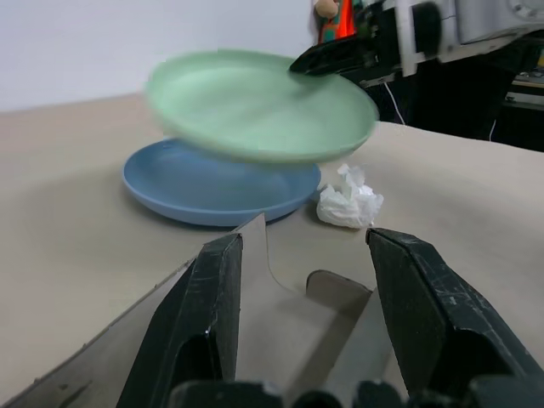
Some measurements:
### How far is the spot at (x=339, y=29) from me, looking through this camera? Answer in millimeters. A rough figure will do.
1137 millimetres

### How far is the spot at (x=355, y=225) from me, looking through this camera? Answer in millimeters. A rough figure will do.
303 millimetres

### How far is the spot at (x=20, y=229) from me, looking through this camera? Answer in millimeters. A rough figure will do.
272 millimetres

